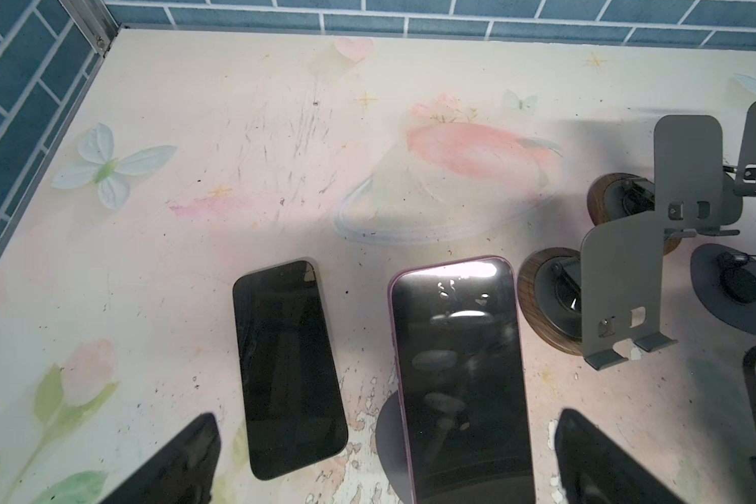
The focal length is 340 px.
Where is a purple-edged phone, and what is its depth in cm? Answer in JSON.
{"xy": [458, 370], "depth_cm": 18.4}
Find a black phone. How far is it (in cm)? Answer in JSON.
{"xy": [288, 365], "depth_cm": 27.6}
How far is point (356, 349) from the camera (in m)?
0.29
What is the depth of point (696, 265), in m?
0.34
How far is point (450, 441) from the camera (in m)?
0.18
